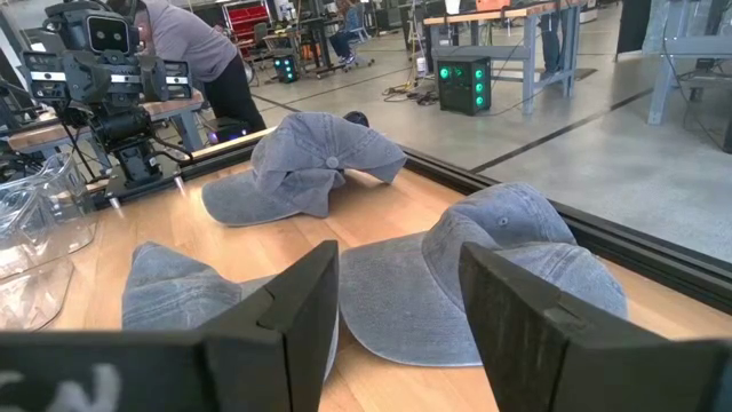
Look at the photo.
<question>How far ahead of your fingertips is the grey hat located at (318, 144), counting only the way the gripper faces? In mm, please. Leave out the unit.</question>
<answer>382</answer>
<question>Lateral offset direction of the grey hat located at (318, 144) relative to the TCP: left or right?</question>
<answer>left</answer>
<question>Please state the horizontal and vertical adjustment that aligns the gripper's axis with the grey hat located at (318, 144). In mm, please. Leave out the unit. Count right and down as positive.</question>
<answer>-72, 41</answer>
